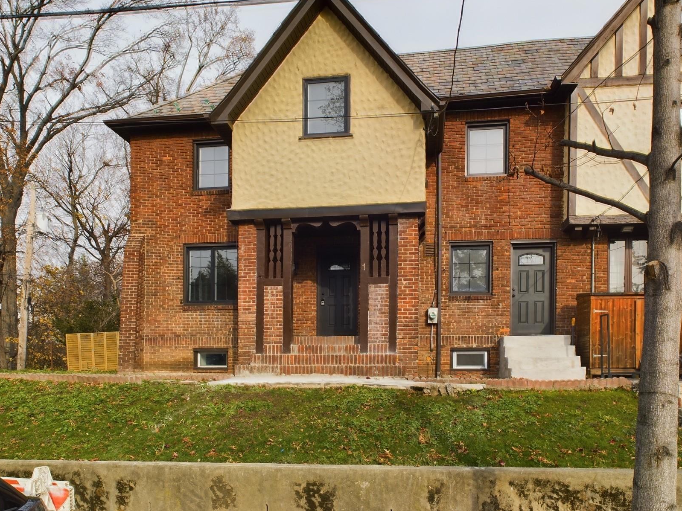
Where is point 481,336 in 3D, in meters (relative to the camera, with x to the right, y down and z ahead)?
(3.44, 1.97, 12.57)

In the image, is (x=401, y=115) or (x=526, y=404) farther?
(x=401, y=115)

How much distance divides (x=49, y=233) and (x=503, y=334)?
29714mm

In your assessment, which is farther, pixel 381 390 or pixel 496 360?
pixel 496 360

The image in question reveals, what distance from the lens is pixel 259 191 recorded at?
12.1 m

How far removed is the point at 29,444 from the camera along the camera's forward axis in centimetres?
793

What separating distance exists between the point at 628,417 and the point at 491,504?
3211 millimetres

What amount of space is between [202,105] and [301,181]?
466 centimetres

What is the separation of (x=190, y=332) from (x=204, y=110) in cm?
594

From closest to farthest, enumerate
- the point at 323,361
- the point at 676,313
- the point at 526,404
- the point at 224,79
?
the point at 676,313, the point at 526,404, the point at 323,361, the point at 224,79

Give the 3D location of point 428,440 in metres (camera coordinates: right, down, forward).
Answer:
(1.20, 2.54, 7.10)

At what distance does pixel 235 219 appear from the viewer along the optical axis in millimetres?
12135

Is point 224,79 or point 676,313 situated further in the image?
point 224,79

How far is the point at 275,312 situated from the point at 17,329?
47.8 feet

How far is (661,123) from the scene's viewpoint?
168 inches

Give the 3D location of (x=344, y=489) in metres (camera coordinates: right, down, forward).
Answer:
(0.04, 2.67, 5.98)

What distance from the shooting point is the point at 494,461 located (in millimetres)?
6503

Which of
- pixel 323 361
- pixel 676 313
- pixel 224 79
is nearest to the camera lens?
pixel 676 313

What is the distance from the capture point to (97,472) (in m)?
6.50

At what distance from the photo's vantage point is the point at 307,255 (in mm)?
13603

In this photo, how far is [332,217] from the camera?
1182 centimetres

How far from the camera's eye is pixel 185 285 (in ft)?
46.6

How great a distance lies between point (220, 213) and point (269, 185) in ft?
8.51
